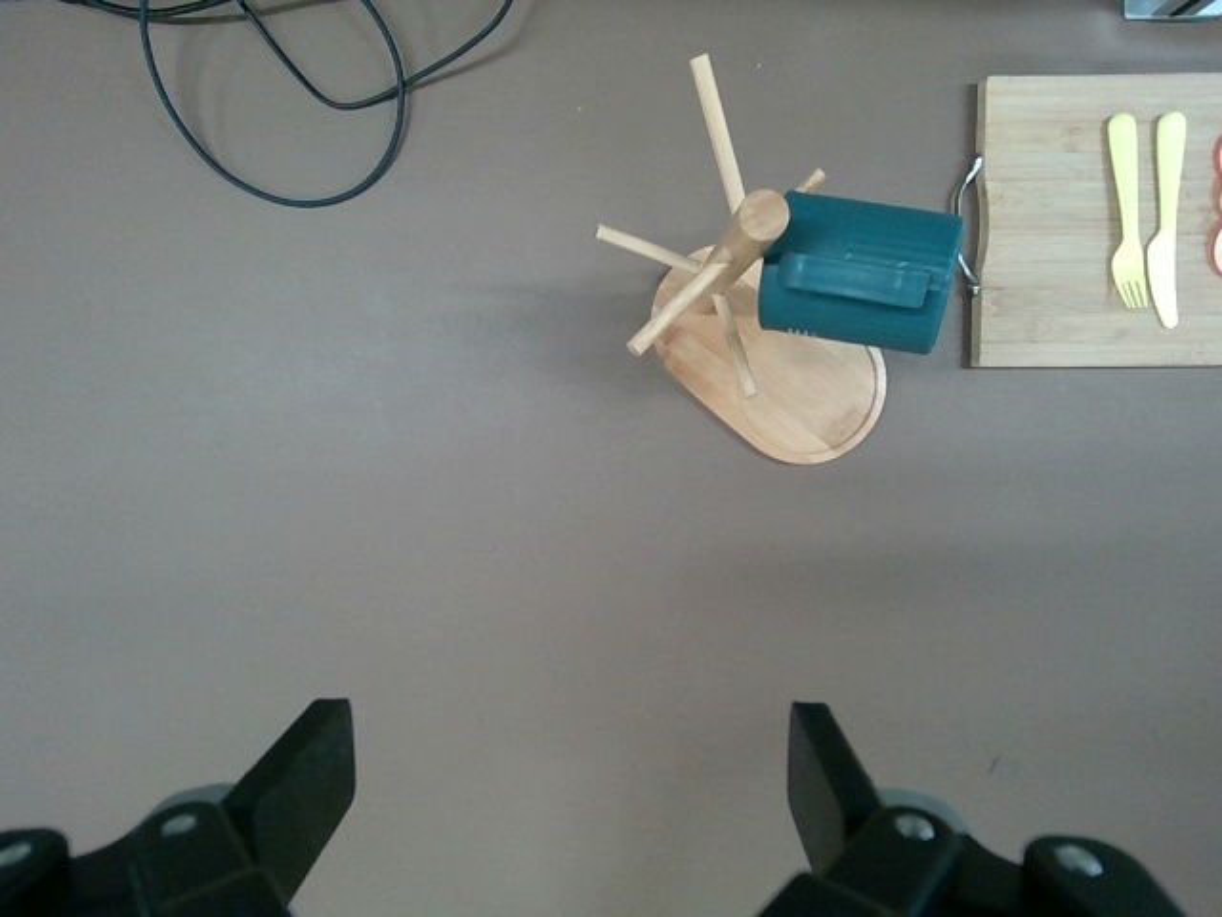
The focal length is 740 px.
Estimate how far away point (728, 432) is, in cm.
64.7
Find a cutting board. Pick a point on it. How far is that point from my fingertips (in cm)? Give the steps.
Where the fingertips would meet: at (570, 746), depth ≈ 16.4 cm
Cutting board: at (1045, 310), depth ≈ 62.3 cm
Forward = object depth − fingertip depth = 62.3 − 16.4 = 45.9 cm
Right of the fingertips ≈ 37.4 cm
Down from the fingertips ≈ -19.5 cm
Distance = √(forward² + right² + down²) = √(45.9² + 37.4² + (-19.5)²) = 62.3 cm
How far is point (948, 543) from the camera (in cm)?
65.4
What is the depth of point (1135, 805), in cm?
67.0
